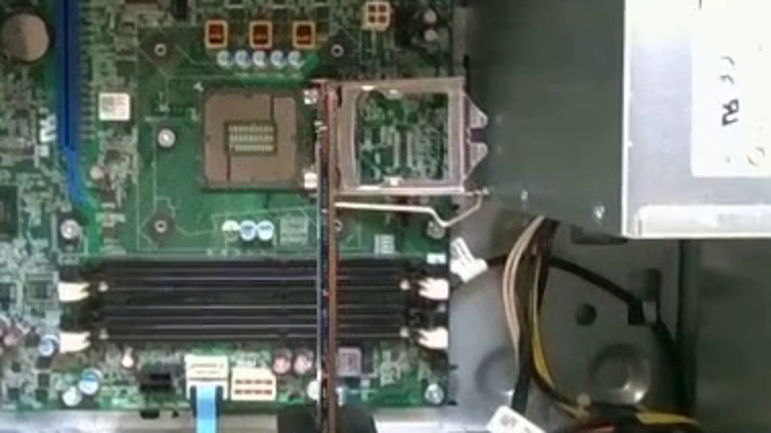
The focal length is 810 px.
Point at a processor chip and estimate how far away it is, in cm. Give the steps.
Position in the image: (252, 127)
Opposite edges: (252, 92), (252, 188)
Span in the image = 188 − 92 = 96 px
True span ≈ 4.1 cm
Depth = focal length × true span ÷ span in the image = 810 × 4.1 ÷ 96 = 34.6 cm
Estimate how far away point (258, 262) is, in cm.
34.4
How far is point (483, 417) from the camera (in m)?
0.36
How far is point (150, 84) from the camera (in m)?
0.34
